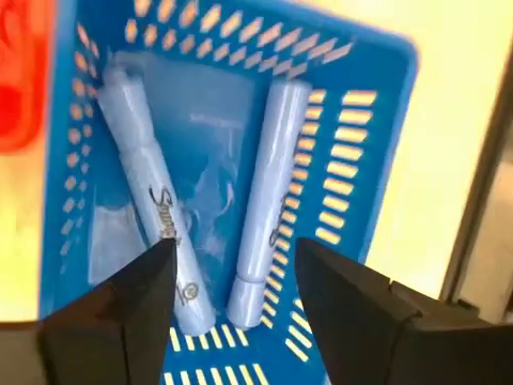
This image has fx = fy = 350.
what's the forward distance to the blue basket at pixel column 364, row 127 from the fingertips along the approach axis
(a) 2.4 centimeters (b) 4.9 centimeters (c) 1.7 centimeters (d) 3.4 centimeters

d

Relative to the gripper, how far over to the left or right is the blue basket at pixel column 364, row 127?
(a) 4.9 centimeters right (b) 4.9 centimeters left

a

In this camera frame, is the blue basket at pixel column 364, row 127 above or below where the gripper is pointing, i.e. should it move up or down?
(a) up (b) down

a

